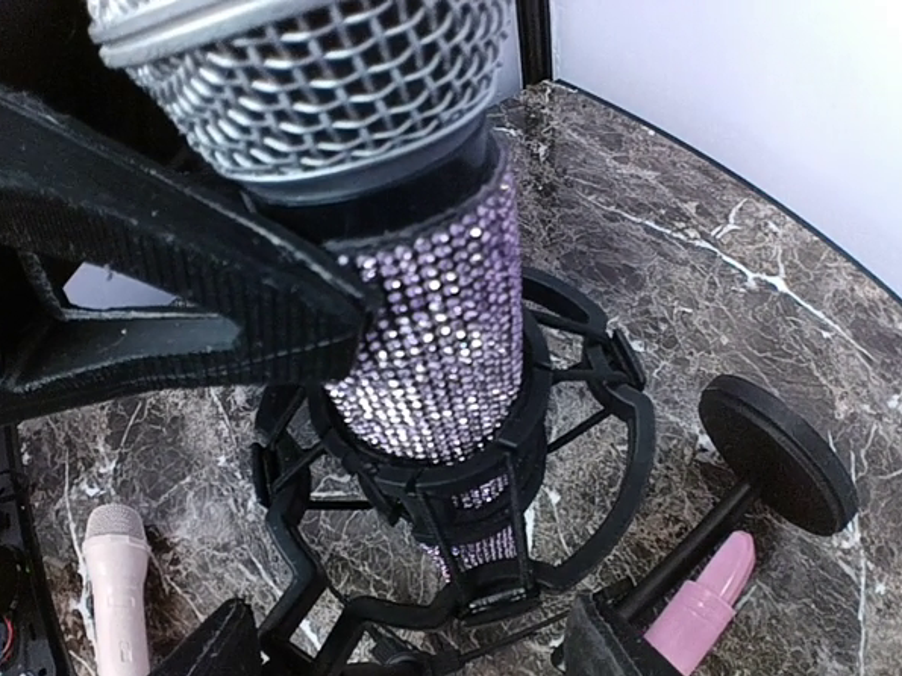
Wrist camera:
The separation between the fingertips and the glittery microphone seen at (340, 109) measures 91 mm.
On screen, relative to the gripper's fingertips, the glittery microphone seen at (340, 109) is higher.
